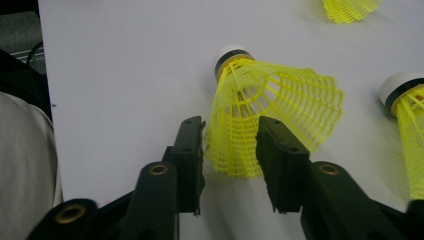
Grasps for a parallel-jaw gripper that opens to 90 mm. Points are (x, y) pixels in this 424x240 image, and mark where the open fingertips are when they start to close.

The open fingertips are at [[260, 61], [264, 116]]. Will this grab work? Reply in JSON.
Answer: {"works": true}

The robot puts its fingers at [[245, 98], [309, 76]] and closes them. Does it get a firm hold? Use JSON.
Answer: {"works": false, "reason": "too_narrow"}

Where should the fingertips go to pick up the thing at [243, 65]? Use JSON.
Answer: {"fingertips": [[217, 122], [305, 64]]}

